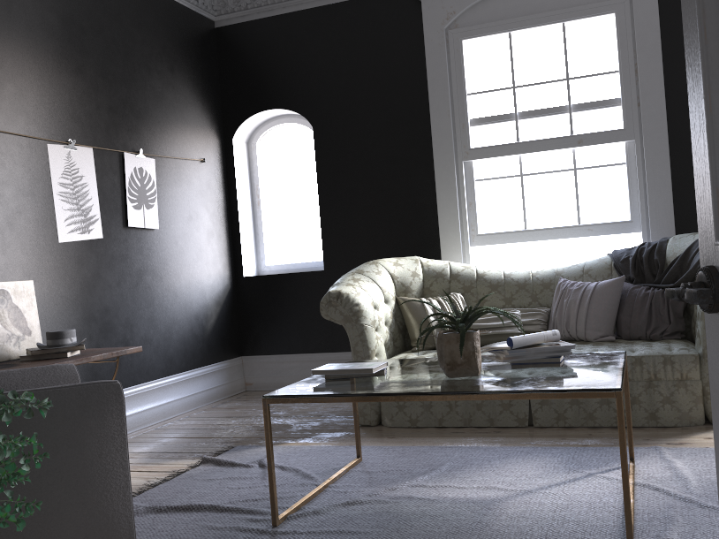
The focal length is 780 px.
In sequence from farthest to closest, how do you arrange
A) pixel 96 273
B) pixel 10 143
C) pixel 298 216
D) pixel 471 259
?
pixel 298 216 > pixel 471 259 > pixel 96 273 > pixel 10 143

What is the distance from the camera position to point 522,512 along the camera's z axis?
3245 mm

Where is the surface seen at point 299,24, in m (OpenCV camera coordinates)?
(-0.54, -2.24, 7.17)

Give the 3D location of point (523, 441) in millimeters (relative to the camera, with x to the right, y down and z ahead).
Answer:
(947, 993, 4527)

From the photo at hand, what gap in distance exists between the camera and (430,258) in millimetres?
6815

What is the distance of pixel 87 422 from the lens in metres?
2.24

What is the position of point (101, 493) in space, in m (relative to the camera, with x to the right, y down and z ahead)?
(-0.75, 0.65, 2.25)

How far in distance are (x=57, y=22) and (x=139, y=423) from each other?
9.55ft

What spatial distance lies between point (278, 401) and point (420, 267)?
2.95 m

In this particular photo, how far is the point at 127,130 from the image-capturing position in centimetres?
603

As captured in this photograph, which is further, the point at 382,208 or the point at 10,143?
the point at 382,208

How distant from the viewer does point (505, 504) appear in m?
3.38

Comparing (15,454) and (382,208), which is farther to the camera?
(382,208)

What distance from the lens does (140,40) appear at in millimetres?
6277

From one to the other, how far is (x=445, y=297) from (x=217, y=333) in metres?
2.31

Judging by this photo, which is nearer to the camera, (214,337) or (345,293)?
(345,293)

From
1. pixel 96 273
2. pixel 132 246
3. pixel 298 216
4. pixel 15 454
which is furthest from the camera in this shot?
pixel 298 216

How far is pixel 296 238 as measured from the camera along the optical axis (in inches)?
299

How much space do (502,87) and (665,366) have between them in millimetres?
2849

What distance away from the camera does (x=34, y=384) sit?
2.83 m

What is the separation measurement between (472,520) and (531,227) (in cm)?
370

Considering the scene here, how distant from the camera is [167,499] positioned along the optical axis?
3.85 meters

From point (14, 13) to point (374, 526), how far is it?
394cm
